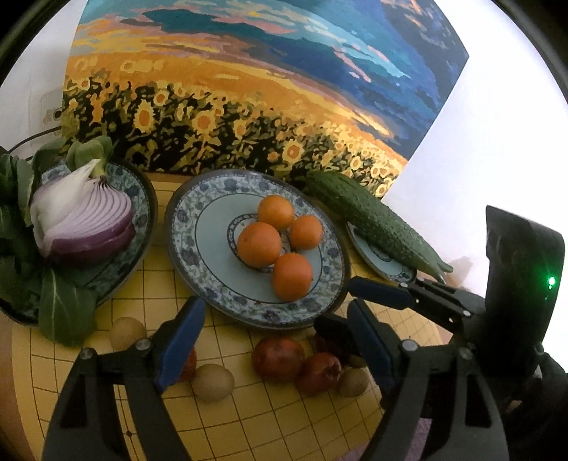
I want to know how far the point at x=381, y=107 is from the camera.
Answer: 0.223 metres.
I want to know how far the big blue-patterned plate at x=199, y=227 is from the camera.
Answer: 0.177 metres.
I want to know how far the yellow gridded mat at x=249, y=418 is from the camera.
Answer: 0.104 metres.
I want to know how far the sunflower painting at x=249, y=89 is from the camera.
Answer: 0.175 metres.
I want to know how far the point at x=383, y=129 is from the camera.
Answer: 0.252 metres.
I want to know how far the point at x=278, y=97 is from the camera.
Answer: 0.190 metres.
I wonder if the point at x=263, y=410 is further away from the camera than the point at x=132, y=112.
Answer: No.
Let me know the depth of the point at x=351, y=147.
Answer: 0.265 metres.
